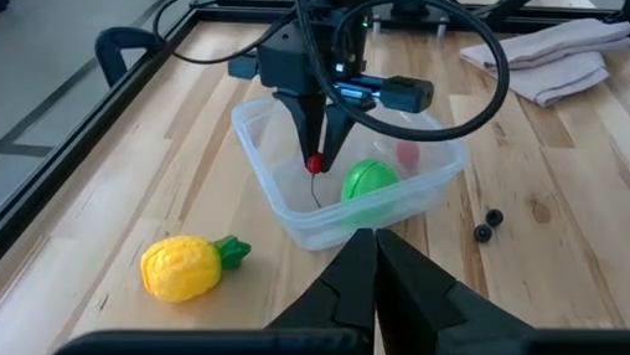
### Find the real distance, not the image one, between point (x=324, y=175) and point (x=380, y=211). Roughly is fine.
That's roughly 0.11 meters.

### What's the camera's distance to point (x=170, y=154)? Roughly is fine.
Estimated at 0.45 meters.

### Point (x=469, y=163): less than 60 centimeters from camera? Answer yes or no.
Yes

